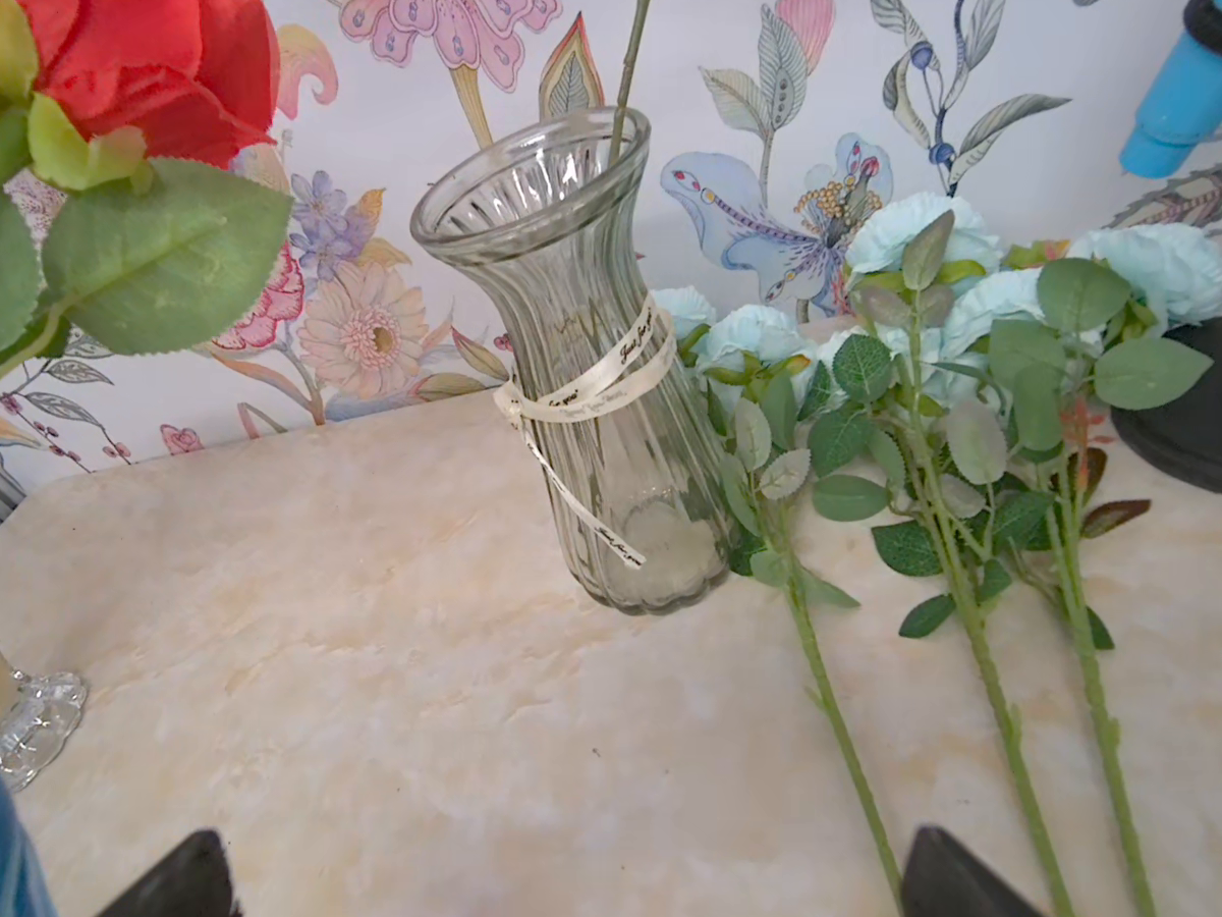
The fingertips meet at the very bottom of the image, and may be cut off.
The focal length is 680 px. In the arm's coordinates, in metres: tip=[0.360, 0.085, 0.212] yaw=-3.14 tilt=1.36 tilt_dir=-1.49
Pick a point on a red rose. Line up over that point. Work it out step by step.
Red rose: pixel (155, 34)
Spot straight below the gripper: below the picture
Offset right in the picture ≈ -0.065 m
Offset up in the picture ≈ 0.140 m
Picture right, in the arm's axes = (cos(yaw), sin(yaw)) = (cos(-3.14), sin(-3.14)) = (-1.000, -0.002)
Picture up, in the arm's axes = (-sin(yaw), cos(yaw)) = (0.002, -1.000)
Move = offset right × picture right + offset up × picture up = -0.065 × (-1.000, -0.002) + 0.140 × (0.002, -1.000) = (0.065, -0.140) m
Target = tip + move = (0.360, 0.085) + (0.065, -0.140) = (0.425, -0.055) m
Length of the move = √(0.065² + (-0.140)²) = 0.154 m
Lined up to begin with (within 0.02 m)? 0.154 ≥ 0.02, so no
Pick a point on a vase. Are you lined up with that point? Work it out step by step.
Vase: pixel (542, 254)
Spot straight below the gripper: below the picture
Offset right in the picture ≈ -0.008 m
Offset up in the picture ≈ 0.194 m
Picture right, in the arm's axes = (cos(yaw), sin(yaw)) = (cos(-3.14), sin(-3.14)) = (-1.000, -0.002)
Picture up, in the arm's axes = (-sin(yaw), cos(yaw)) = (0.002, -1.000)
Move = offset right × picture right + offset up × picture up = -0.008 × (-1.000, -0.002) + 0.194 × (0.002, -1.000) = (0.008, -0.194) m
Target = tip + move = (0.360, 0.085) + (0.008, -0.194) = (0.368, -0.109) m
Length of the move = √(0.008² + (-0.194)²) = 0.194 m
Lined up (within 0.02 m)? 0.194 ≥ 0.02, so no
